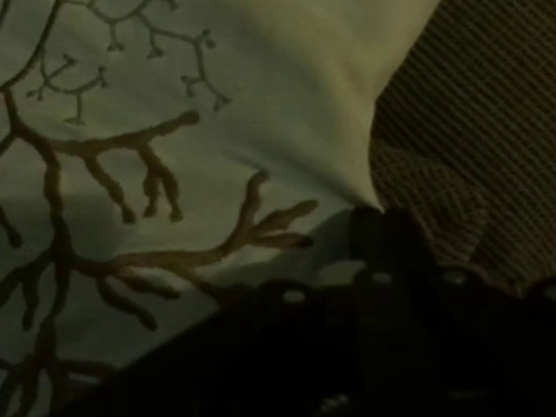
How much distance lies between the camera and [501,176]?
354mm

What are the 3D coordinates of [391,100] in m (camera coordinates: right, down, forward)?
(0.064, -0.061, 0.358)

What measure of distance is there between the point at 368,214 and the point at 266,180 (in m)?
0.029

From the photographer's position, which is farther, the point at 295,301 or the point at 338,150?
the point at 338,150

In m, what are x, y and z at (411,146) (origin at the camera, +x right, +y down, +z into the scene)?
(0.074, -0.035, 0.354)

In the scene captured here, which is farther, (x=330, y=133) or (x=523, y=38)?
(x=523, y=38)

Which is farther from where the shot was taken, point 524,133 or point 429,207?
point 524,133

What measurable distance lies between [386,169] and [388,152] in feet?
0.044

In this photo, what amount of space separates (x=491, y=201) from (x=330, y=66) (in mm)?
215

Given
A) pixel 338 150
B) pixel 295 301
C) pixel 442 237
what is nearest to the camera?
pixel 295 301

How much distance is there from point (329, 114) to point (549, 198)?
233mm

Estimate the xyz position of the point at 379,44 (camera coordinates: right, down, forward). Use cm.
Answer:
(2.8, -4.6, 17.5)

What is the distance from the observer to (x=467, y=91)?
35.1 centimetres

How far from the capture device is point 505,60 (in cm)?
34.9

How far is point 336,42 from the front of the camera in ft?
0.566

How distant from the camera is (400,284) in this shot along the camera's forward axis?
0.127 metres

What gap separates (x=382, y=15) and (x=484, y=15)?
0.202 meters

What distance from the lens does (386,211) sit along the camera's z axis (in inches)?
6.45

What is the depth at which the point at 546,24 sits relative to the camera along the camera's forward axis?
13.66 inches

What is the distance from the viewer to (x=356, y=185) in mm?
165

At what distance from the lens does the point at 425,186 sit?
12.24 inches

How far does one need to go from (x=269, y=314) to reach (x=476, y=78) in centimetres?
27.6

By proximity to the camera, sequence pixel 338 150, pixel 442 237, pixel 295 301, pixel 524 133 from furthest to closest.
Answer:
pixel 524 133 > pixel 442 237 > pixel 338 150 > pixel 295 301
